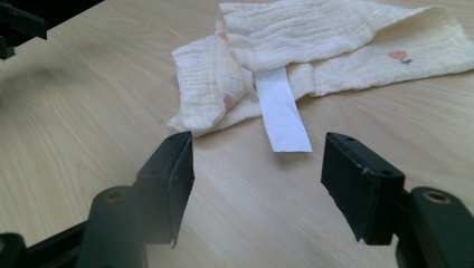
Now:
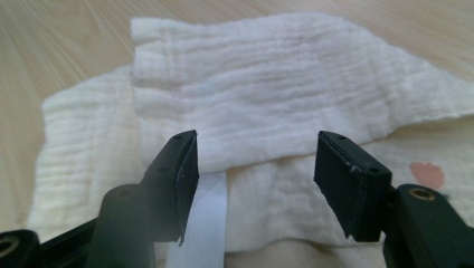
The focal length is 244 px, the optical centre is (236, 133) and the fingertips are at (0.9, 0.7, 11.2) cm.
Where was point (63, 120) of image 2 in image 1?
[185, 59]
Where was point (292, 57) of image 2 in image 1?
[309, 13]
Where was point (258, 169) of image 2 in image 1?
[302, 66]
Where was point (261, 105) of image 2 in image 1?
[297, 37]
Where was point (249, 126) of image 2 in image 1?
[293, 47]
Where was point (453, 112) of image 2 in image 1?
[401, 17]
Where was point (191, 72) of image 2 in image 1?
[255, 25]
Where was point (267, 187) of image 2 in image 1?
[309, 74]
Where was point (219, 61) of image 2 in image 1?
[270, 18]
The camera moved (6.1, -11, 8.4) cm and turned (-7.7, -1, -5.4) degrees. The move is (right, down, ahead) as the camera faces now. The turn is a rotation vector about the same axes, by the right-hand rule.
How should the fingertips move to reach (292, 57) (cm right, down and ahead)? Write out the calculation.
Same point in image 1: (309, 13)
Lens distortion: small
Corrected for the turn = (309, 13) rotated by (7.7, 1, 5.4) degrees = (333, -23)
Parallax in y = -23 - 57 = -80 px
Pixels from centre = -23 - 133 = -156 px
Depth = (focal length * move down - pixels from centre * move ahead) / parallax = (244 * (-11) - (-156) * 8.4) / (-80) = (-2684 - (-1310.4)) / (-80) = -1373.6 / (-80) = 17.2 cm
Right of the camera = (x - centre x) * depth / focal length = (292 - 236) * 17.2 / 244 = 3.9 cm
Down from the camera = (y - centre y) * depth / focal length = (57 - 133) * 17.2 / 244 = -5.4 cm
From the fingertips = (right, down, depth) - fingertips = (3.9, -5.4, 17.2) - (0.9, 0.7, 11.2) = (3.0, -6.1, 6.0) cm
Between the fingers? no
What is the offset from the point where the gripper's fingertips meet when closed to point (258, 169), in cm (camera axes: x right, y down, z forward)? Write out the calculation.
Same point in image 1: (302, 66)
Lens distortion: small
Corrected for the turn = (302, 66) rotated by (7.7, 1, 5.4) degrees = (318, 36)
Parallax in y = 36 - 169 = -133 px
Pixels from centre = 36 - 133 = -97 px
Depth = (focal length * move down - pixels from centre * move ahead) / parallax = (244 * (-11) - (-97) * 8.4) / (-133) = (-2684 - (-814.8)) / (-133) = -1869.2 / (-133) = 14.1 cm
Right of the camera = (x - centre x) * depth / focal length = (258 - 236) * 14.1 / 244 = 1.3 cm
Down from the camera = (y - centre y) * depth / focal length = (169 - 133) * 14.1 / 244 = 2.1 cm
From the fingertips = (right, down, depth) - fingertips = (1.3, 2.1, 14.1) - (0.9, 0.7, 11.2) = (0.4, 1.4, 2.9) cm
Between the fingers? no
